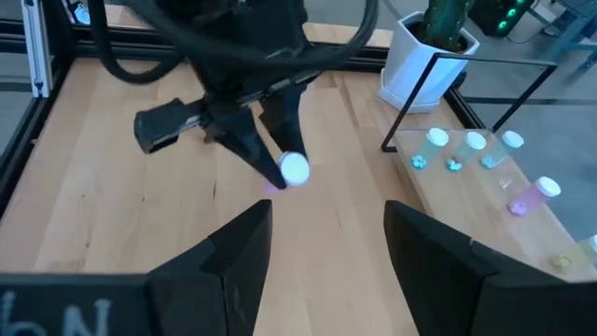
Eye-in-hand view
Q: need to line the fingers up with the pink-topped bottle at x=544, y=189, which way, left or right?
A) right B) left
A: A
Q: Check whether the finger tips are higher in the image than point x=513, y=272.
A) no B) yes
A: B
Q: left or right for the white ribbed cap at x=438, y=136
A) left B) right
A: B
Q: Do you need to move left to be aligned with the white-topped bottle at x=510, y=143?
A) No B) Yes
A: A
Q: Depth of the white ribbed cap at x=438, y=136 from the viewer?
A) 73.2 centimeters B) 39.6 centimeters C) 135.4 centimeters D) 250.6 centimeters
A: B
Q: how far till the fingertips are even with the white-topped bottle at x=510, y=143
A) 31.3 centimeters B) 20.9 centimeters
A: A
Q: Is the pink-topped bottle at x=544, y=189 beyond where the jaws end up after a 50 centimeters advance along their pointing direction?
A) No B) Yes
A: A
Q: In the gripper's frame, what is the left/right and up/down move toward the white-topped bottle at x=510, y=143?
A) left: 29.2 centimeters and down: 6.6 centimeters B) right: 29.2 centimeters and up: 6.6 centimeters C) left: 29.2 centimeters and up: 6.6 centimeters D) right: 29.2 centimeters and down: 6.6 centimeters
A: D
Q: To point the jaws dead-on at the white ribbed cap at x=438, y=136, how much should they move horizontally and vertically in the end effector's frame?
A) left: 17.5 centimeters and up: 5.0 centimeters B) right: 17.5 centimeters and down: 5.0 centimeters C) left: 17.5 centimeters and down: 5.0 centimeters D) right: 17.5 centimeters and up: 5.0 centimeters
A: B
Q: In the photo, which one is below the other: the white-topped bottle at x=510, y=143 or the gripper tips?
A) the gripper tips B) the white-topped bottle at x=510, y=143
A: A
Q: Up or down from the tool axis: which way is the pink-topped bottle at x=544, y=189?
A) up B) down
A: B
